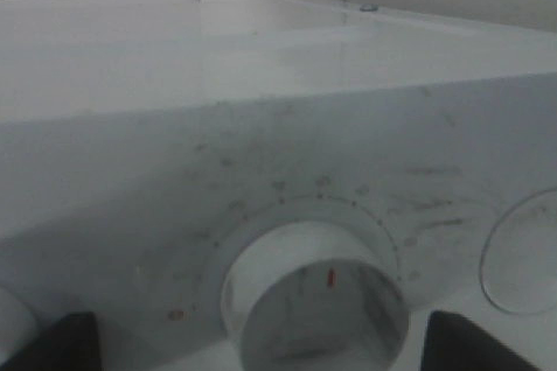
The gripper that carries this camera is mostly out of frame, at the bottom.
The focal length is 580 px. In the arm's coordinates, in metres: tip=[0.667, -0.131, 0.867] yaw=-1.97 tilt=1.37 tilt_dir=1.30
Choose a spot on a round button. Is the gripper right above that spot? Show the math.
Round button: pixel (543, 251)
Where the gripper would land: (276, 353)
Offset right in the picture ≈ -0.014 m (measured in the arm's xy plane; from this camera angle, the point appears right of the landing spot)
Offset up in the picture ≈ 0.008 m
Picture right, in the arm's axes = (cos(yaw), sin(yaw)) = (cos(-1.97), sin(-1.97)) = (-0.389, -0.921)
Picture up, in the arm's axes = (-sin(yaw), cos(yaw)) = (0.921, -0.389)
Move = offset right × picture right + offset up × picture up = -0.014 × (-0.389, -0.921) + 0.008 × (0.921, -0.389) = (0.013, 0.010) m
Goal = tip + move = (0.667, -0.131) + (0.013, 0.010) = (0.680, -0.121) m
Distance to move = √(0.013² + 0.010²) = 0.016 m
Lined up (within 0.02 m)? 0.016 < 0.02, so yes
